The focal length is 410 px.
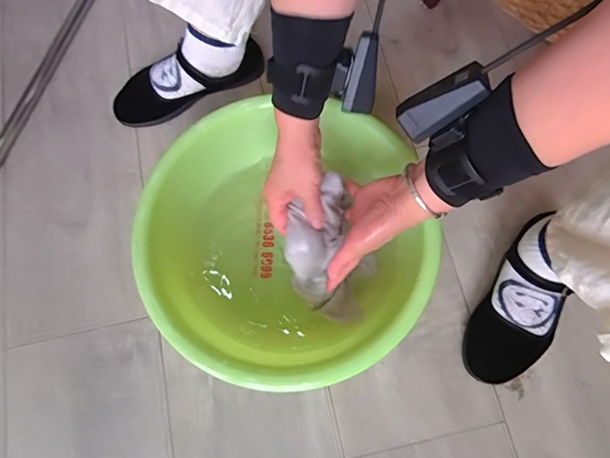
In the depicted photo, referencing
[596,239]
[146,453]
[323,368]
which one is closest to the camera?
[596,239]

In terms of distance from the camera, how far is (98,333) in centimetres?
53.5

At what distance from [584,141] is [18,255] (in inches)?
25.82

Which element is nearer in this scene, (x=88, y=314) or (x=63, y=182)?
(x=88, y=314)

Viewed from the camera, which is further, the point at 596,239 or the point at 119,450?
the point at 119,450

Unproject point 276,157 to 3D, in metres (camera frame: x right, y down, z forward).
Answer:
(-0.029, -0.073, 0.418)

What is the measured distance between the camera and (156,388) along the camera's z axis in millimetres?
516

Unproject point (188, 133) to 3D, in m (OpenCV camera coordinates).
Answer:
(-0.141, -0.116, 0.497)

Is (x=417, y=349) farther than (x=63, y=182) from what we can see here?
No

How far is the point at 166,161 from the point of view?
487 mm

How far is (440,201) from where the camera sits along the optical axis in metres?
0.362

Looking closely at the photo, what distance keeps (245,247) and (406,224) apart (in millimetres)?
248

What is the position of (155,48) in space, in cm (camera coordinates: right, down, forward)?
(-24.1, -29.0, 66.0)

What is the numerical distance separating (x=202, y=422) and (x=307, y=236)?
0.858ft

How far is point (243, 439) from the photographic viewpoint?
1.627 ft

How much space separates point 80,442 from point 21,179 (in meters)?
0.376

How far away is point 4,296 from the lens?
552 mm

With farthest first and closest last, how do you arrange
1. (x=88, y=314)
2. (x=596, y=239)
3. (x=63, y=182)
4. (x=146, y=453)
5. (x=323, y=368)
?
(x=63, y=182)
(x=88, y=314)
(x=146, y=453)
(x=323, y=368)
(x=596, y=239)

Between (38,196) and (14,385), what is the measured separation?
25.6 cm

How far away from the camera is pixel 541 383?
0.510 metres

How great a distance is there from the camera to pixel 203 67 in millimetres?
558

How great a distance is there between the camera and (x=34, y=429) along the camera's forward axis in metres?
0.498

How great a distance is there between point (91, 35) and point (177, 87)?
0.226m
